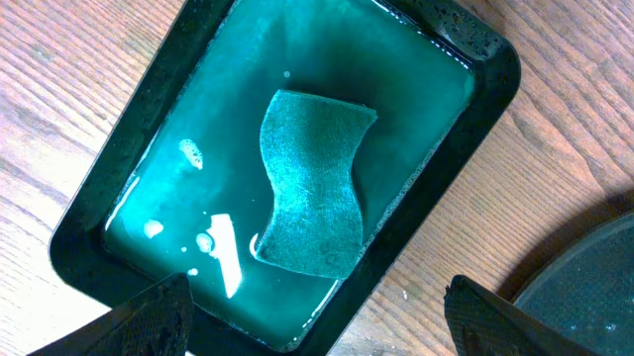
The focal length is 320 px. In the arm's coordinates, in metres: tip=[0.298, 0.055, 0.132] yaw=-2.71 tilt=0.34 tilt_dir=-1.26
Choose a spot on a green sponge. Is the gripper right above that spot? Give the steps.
Green sponge: pixel (312, 183)
Where the gripper would land: (310, 208)
Gap right in the picture ≈ 0.002 m
Gap up in the picture ≈ 0.017 m
Picture right, in the arm's axes = (cos(yaw), sin(yaw)) = (cos(-2.71), sin(-2.71)) = (-0.908, -0.418)
Picture up, in the arm's axes = (-sin(yaw), cos(yaw)) = (0.418, -0.908)
Move = gap right × picture right + gap up × picture up = 0.002 × (-0.908, -0.418) + 0.017 × (0.418, -0.908) = (0.005, -0.016) m
New position = tip + move = (0.298, 0.055) + (0.005, -0.016) = (0.303, 0.039) m
Distance to move = √(0.005² + (-0.016)²) = 0.017 m
Lined up (within 0.02 m)? 0.017 < 0.02, so yes
